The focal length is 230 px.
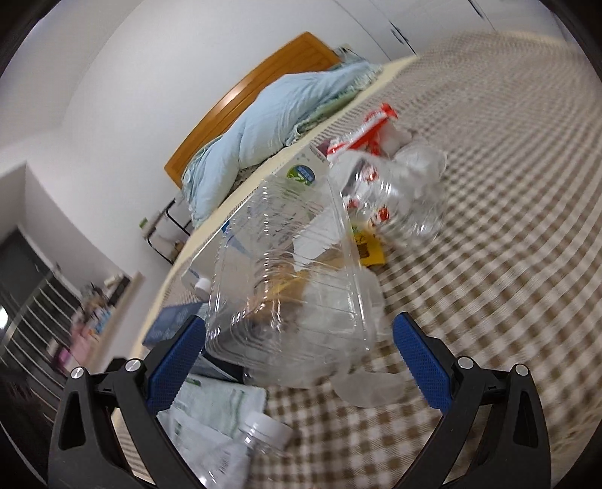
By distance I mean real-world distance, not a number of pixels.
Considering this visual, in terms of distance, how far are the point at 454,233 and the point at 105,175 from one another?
270.7cm

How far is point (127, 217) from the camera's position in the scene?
1733 mm

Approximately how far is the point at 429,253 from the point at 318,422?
13.8cm

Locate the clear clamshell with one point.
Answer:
[286, 301]

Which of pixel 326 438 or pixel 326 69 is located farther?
pixel 326 69

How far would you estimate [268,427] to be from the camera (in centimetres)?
11.3

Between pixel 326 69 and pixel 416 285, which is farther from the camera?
pixel 326 69

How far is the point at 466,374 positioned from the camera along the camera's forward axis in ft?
0.178

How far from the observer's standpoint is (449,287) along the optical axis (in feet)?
0.396

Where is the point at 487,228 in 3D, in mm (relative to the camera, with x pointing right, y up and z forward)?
(130, 15, 121)

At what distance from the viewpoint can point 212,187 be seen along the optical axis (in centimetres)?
135.4

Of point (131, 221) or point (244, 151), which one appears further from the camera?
point (131, 221)

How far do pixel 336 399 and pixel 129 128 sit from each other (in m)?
2.498

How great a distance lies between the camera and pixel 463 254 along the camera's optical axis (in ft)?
0.412

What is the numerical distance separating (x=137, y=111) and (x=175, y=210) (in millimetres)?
1078

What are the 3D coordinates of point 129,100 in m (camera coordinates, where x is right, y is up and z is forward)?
(-1.601, 1.409, 1.399)

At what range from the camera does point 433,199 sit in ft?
0.502

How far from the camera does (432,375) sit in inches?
2.66
